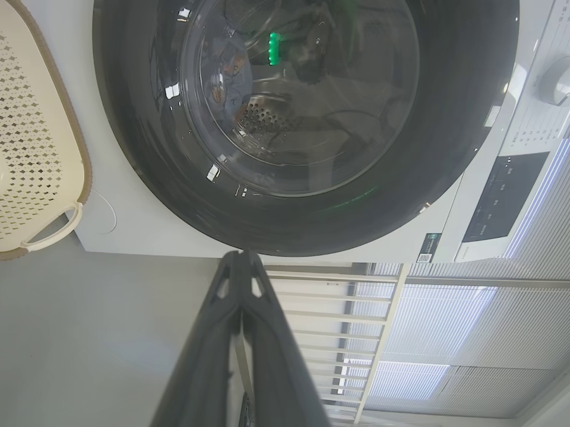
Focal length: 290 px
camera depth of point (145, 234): 51.4 centimetres.
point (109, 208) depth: 48.3 centimetres.
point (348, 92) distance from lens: 39.6 centimetres.
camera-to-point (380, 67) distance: 36.9 centimetres.
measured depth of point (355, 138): 41.0 centimetres.
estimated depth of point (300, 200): 43.1 centimetres.
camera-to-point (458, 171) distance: 38.3 centimetres.
